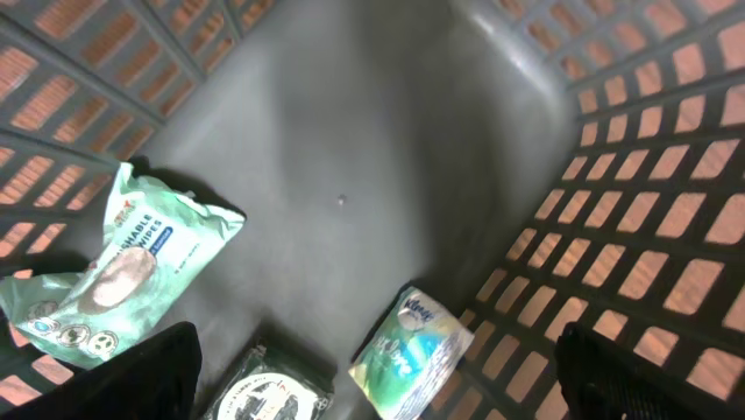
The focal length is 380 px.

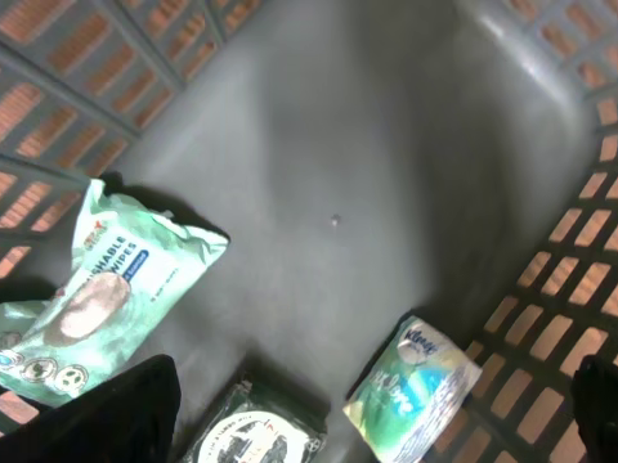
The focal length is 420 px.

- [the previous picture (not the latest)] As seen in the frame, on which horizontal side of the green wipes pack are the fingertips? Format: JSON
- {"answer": "right"}
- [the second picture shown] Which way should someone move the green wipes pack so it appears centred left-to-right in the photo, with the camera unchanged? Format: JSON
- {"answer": "right"}
